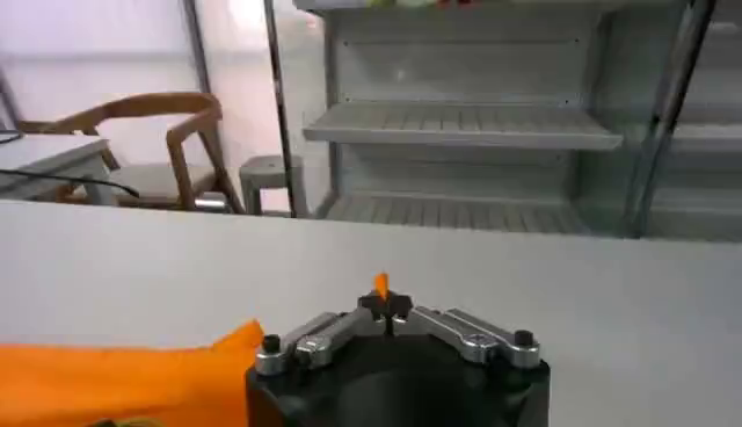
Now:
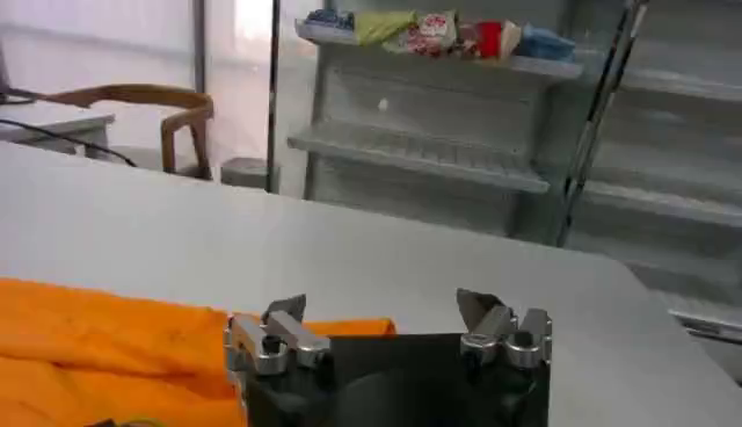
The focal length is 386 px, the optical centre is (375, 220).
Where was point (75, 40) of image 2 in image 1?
[72, 59]
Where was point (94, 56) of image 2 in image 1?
[93, 73]
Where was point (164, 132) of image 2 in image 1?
[170, 144]
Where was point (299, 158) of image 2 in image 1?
[319, 149]
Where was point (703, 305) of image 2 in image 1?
out of view
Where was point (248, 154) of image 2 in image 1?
[266, 152]
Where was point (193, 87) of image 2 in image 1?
[196, 88]
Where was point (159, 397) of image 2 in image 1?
out of view
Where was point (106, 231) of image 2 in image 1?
[59, 327]
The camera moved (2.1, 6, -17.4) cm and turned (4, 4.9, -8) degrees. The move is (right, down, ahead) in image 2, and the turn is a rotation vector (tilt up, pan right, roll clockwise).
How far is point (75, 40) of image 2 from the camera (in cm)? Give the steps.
Same point in image 1: (72, 59)
Lens distortion: small
With the camera's turn undone = (72, 59) rotated by (-4, -4.9, 8) degrees = (51, 36)
Parallax in x = 51 − 75 = -24 px
Pixels from centre = 51 − 375 = -324 px
Depth = (focal length × move right − pixels from centre × move ahead) / parallax = (386 × 2.1 − (-324) × (-17.4)) / (-24) = (810.6 − 5637.6) / (-24) = -4827 / (-24) = 201.1 cm
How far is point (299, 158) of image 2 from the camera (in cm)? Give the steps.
Same point in image 1: (319, 149)
Lens distortion: small
With the camera's turn undone = (319, 149) rotated by (-4, -4.9, 8) degrees = (294, 166)
Parallax in y = 166 − 158 = 8 px, too small to triangulate
Estimated depth ≈ 153.4 cm
